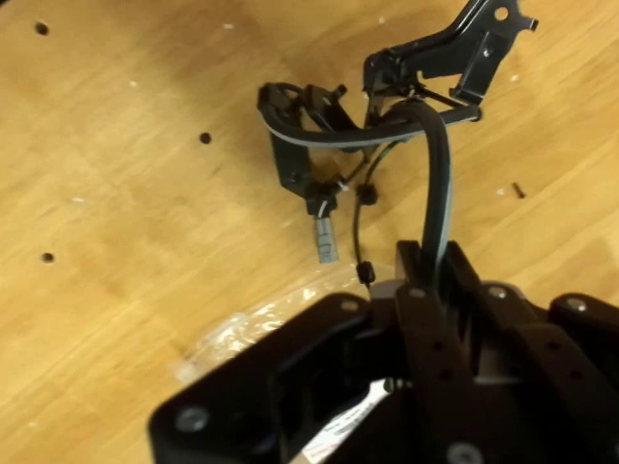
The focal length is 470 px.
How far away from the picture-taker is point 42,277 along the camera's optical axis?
413mm

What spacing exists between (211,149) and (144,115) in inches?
2.23

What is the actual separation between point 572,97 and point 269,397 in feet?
1.418

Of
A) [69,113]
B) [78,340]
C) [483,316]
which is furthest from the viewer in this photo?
[78,340]

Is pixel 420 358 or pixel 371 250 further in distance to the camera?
pixel 371 250

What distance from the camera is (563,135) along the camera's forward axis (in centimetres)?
42.0

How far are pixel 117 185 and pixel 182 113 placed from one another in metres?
0.079

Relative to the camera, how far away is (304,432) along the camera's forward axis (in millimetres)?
105

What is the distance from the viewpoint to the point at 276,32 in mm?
377

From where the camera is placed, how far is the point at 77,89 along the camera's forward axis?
14.85 inches

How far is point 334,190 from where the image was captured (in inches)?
15.81

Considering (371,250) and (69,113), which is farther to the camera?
(371,250)

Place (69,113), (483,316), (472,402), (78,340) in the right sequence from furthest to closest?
(78,340) → (69,113) → (483,316) → (472,402)

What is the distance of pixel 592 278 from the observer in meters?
0.464

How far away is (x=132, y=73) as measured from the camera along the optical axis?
1.238ft

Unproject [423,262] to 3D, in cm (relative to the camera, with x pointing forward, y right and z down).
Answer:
(14.6, 3.6, 1.0)

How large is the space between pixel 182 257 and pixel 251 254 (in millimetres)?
59

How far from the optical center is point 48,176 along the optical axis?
0.392m

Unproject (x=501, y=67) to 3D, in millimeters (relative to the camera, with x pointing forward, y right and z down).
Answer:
(398, 167, -142)

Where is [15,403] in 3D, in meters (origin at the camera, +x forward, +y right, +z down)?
(0.441, -0.258, 0.152)

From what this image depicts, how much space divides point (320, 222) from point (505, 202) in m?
0.177

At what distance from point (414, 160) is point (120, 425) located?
0.365 m

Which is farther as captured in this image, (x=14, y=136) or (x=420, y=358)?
(x=14, y=136)
